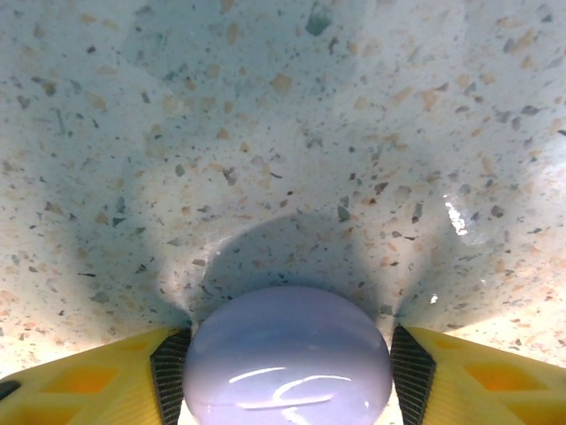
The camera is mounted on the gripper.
> Between the surface at (500, 277) and the surface at (39, 99), which is nearer the lens?
[A] the surface at (39, 99) [B] the surface at (500, 277)
[A]
> Distance of the lilac charging case at (287, 353) from the lens?
[A] 15.3 cm [B] 32.2 cm [C] 67.6 cm [D] 7.3 cm
[D]
> depth of the surface at (361, 132)
[A] 11.0 cm [B] 6.7 cm
[B]
> I wonder if the surface at (546, 385) is further away from the camera than the surface at (146, 293).
[A] No [B] Yes
[A]
> the depth at the surface at (211, 74)?
[A] 11.0 cm [B] 6.1 cm [C] 20.1 cm
[B]
> Compute the norm of the vector from the lilac charging case at (287, 353) to the surface at (141, 396).
[A] 1.6 cm [B] 3.0 cm [C] 0.9 cm
[B]
> how far away is the surface at (141, 396) from the camera in this shot
[A] 14.3 cm [B] 30.7 cm [C] 3.1 cm [D] 6.7 cm
[D]
> Distance from the surface at (546, 385) to the surface at (39, 99)?
[A] 40.3 cm [B] 20.4 cm [C] 5.3 cm [D] 10.4 cm
[D]
